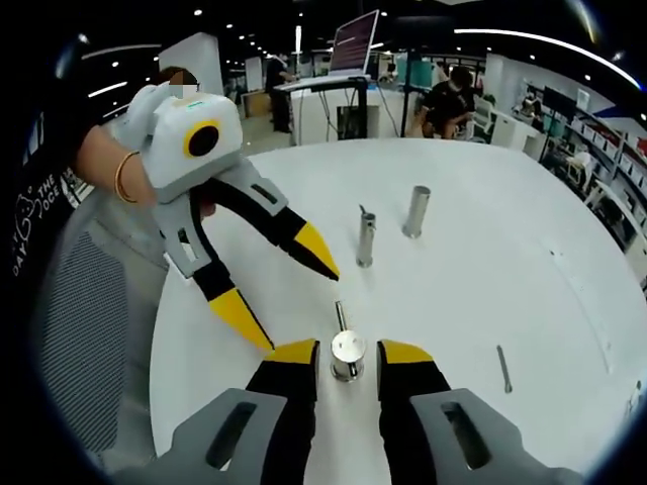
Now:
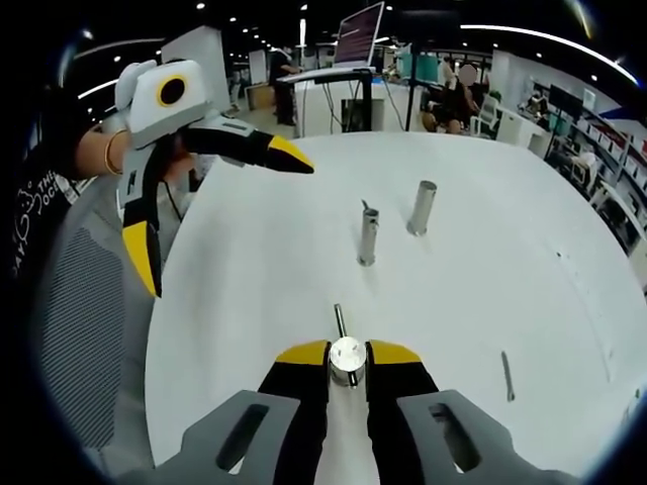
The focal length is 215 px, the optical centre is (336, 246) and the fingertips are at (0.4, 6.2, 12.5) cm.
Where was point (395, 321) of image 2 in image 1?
[393, 317]
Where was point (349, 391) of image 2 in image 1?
[349, 383]
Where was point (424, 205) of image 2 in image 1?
[418, 209]
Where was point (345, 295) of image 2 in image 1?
[344, 294]
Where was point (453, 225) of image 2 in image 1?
[446, 228]
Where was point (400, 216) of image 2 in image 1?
[396, 220]
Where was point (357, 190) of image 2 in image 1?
[354, 195]
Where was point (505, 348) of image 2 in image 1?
[501, 342]
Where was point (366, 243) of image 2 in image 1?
[364, 245]
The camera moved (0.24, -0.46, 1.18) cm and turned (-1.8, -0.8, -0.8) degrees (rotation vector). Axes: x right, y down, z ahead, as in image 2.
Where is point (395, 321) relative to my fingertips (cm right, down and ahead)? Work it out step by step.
In image 1: (393, 317)
Lens distortion: small
Corrected for the turn = (393, 317) rotated by (1.8, 0.8, 0.8) degrees = (395, 311)
Shift in y = 311 − 321 = -10 px
Pixels from centre = 311 − 246 = 65 px
Depth = (focal length × move down − pixels from centre × move ahead) ÷ shift = (215 × (-0.46) − 65 × 1.18) ÷ (-10) = (-98.9 − 76.7) ÷ (-10) = -175.6 ÷ (-10) = 17.6 cm
Right of the camera ≈ 5.2 cm
Down from the camera ≈ 6.6 cm
Offset = (right, down, depth) − fingertips = (5.2, 6.6, 17.6) − (0.4, 6.2, 12.5) = (4.8, 0.4, 5.1) cm
Between the fingers? no
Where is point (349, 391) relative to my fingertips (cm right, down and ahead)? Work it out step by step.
In image 1: (349, 383)
Lens distortion: too large to triangulate
Depth by eye ≈ 13.6 cm
Right of the camera ≈ 0.9 cm
Down from the camera ≈ 11.1 cm
Offset = (right, down, depth) − fingertips = (0.9, 11.1, 13.6) − (0.4, 6.2, 12.5) = (0.5, 4.9, 1.1) cm
Between the fingers? no
